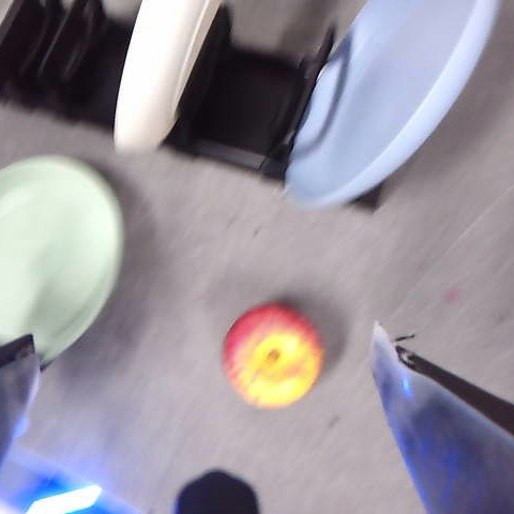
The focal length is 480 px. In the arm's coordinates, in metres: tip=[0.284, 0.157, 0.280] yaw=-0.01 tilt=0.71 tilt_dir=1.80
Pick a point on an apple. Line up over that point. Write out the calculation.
Apple: pixel (273, 354)
Spot straight below the gripper: (271, 389)
Offset right in the image ≈ 0.006 m
Offset up in the image ≈ 0.020 m
Image right, in the arm's axes = (cos(yaw), sin(yaw)) = (cos(-0.01), sin(-0.01)) = (1.000, -0.010)
Image up, in the arm's axes = (-sin(yaw), cos(yaw)) = (0.010, 1.000)
Move = offset right × image right + offset up × image up = 0.006 × (1.000, -0.010) + 0.020 × (0.010, 1.000) = (0.006, 0.020) m
Goal = tip + move = (0.284, 0.157) + (0.006, 0.020) = (0.290, 0.177) m
Distance to move = √(0.006² + 0.020²) = 0.021 m
Lined up before moving (within 0.02 m)? 0.021 ≥ 0.02, so no
